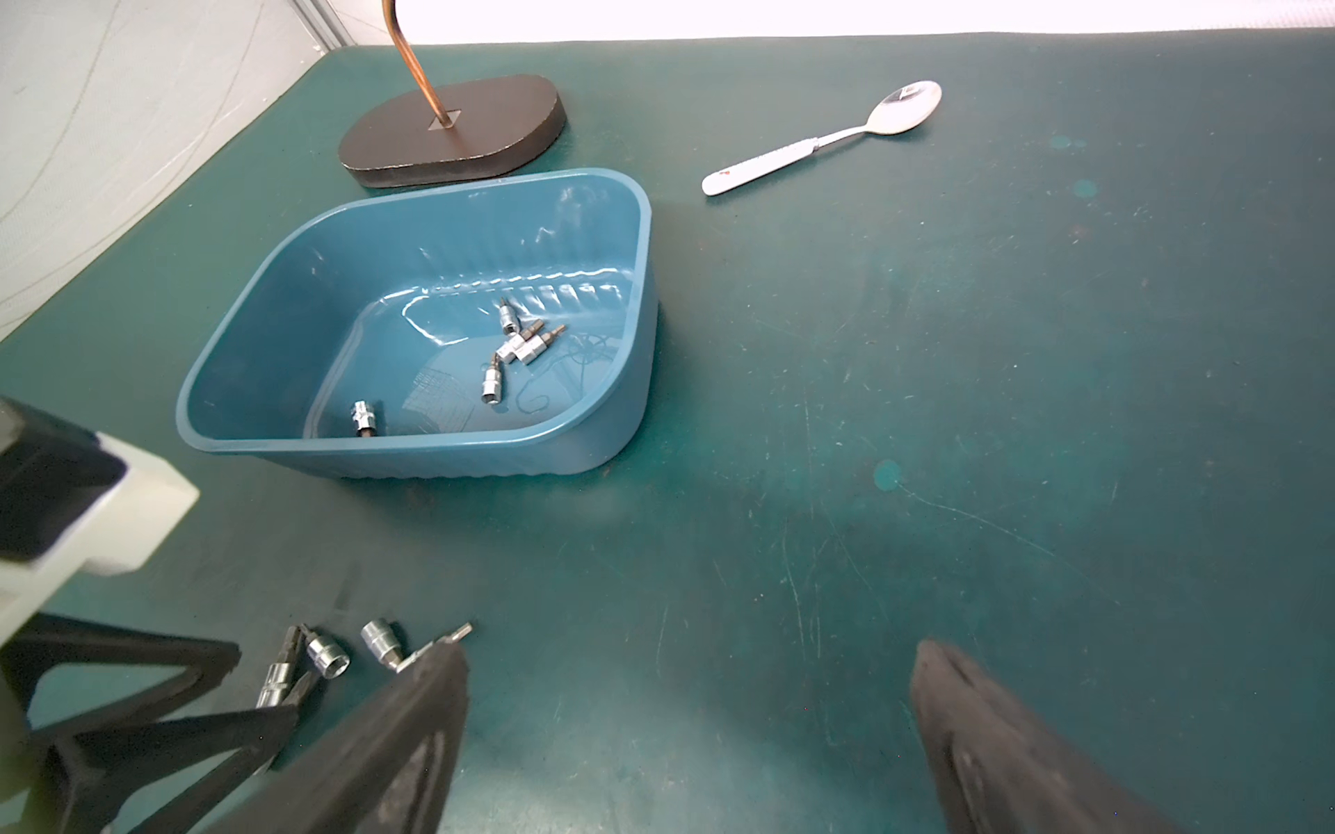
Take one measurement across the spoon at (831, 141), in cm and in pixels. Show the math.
True size ≈ 18.9 cm
Opposite edges: (712, 195), (941, 92)
Apparent size = sqrt((941 - 712)^2 + (195 - 92)^2) = 251 px
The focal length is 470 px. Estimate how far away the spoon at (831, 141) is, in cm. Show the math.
Distance = focal length * true size / apparent size = 470 * 18.9 / 251 = 35.4 cm
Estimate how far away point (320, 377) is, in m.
0.32
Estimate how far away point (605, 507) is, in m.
0.25
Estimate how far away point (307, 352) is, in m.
0.31
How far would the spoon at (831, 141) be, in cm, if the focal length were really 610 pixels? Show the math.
Distance = focal length * true size / apparent size = 610 * 18.9 / 251 = 45.9 cm
